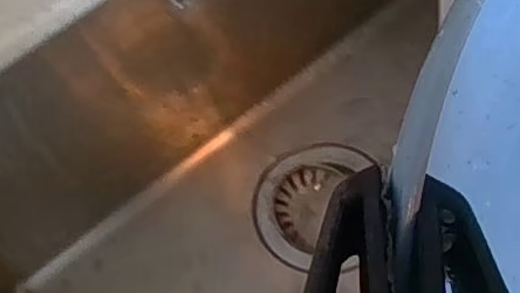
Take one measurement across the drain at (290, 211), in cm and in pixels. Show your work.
Actual size ≈ 10.7 cm
Edge pixels: (267, 248), (333, 144)
Size in pixels = √((333 − 267)² + (248 − 144)²) = 123 px
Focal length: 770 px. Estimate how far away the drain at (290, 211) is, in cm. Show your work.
Distance = focal length × actual size ÷ size in pixels = 770 × 10.7 ÷ 123 = 67.0 cm
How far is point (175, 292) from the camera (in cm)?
60.4
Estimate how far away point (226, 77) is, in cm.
60.3
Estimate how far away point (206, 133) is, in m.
0.64
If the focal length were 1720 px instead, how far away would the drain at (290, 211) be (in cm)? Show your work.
Distance = focal length × actual size ÷ size in pixels = 1720 × 10.7 ÷ 123 = 149.6 cm
